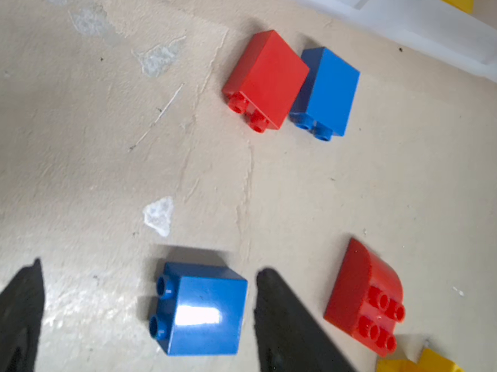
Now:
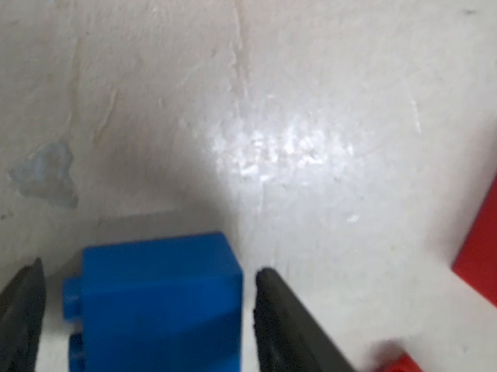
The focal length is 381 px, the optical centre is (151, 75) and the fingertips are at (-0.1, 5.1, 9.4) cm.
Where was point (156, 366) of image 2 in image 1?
[203, 331]
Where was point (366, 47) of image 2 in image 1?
[295, 184]
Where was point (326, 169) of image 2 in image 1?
[275, 243]
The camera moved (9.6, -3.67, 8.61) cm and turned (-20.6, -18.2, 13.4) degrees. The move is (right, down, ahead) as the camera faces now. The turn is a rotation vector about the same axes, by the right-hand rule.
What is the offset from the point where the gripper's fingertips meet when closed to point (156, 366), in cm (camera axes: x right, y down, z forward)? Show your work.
Same point in image 1: (203, 331)
Lens distortion: small
Corrected for the turn = (203, 331) rotated by (20.6, 18.2, -13.4) degrees = (360, 151)
Parallax in y = 151 - 366 = -215 px
Pixels from centre = 151 - 75 = 76 px
Depth = (focal length * move down - pixels from centre * move ahead) / parallax = (381 * (-3.67) - 76 * 8.61) / (-215) = (-1398.27 - 654.36) / (-215) = -2052.63 / (-215) = 9.5 cm
Right of the camera ~ 0.1 cm
Down from the camera ~ 6.8 cm
From the fingertips = (right, down, depth) - fingertips = (0.1, 6.8, 9.5) - (-0.1, 5.1, 9.4) = (0.2, 1.7, 0.1) cm
Would closing now pinch that exact spot? maybe
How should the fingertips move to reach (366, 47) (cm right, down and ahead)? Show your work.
Same point in image 1: (295, 184)
Lens distortion: small
Corrected for the turn = (295, 184) rotated by (20.6, 18.2, -13.4) degrees = (462, -7)
Parallax in x = 462 - 366 = 96 px
Pixels from centre = 462 - 151 = 311 px
Depth = (focal length * move right - pixels from centre * move ahead) / parallax = (381 * 9.6 - 311 * 8.61) / 96 = (3657.6 - 2677.71) / 96 = 979.89 / 96 = 10.2 cm
Right of the camera = (x - centre x) * depth / focal length = (366 - 151) * 10.2 / 381 = 5.8 cm
Down from the camera = (y - centre y) * depth / focal length = (47 - 75) * 10.2 / 381 = -0.7 cm
From the fingertips = (right, down, depth) - fingertips = (5.8, -0.7, 10.2) - (-0.1, 5.1, 9.4) = (5.9, -5.8, 0.8) cm
Would closing now pinch that exact spot? no
